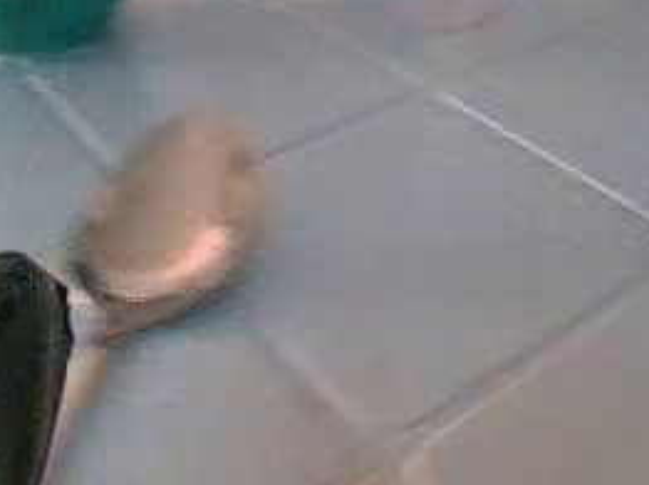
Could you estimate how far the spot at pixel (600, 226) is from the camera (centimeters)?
approx. 25.2 cm
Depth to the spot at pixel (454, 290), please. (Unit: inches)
approx. 9.0 in
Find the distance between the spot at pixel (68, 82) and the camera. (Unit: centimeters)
approx. 32.9 cm
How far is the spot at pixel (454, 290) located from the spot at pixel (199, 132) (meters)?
approx. 0.078 m
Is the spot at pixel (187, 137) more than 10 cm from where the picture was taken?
yes
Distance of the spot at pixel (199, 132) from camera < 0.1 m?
no
